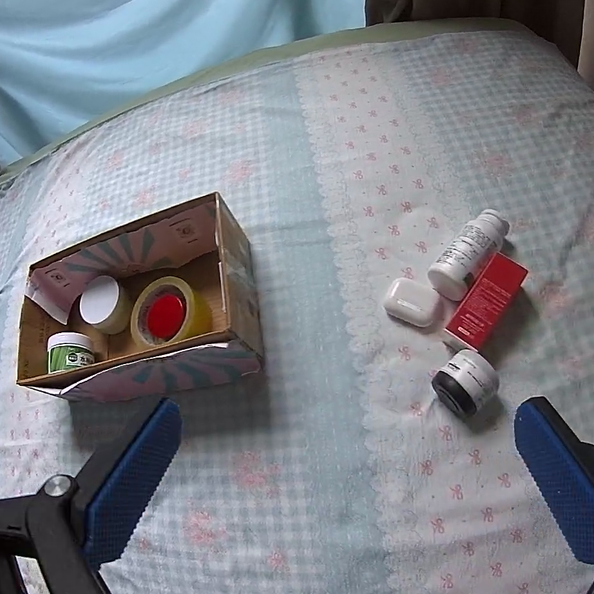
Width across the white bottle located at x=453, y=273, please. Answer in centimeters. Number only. 4.0
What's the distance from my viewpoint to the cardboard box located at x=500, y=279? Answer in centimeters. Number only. 37.4
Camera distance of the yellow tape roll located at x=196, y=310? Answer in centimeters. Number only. 41.3
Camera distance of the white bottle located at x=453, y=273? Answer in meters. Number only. 0.380
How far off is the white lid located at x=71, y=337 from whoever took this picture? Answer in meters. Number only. 0.402
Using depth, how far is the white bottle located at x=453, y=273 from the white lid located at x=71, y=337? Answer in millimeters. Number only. 453
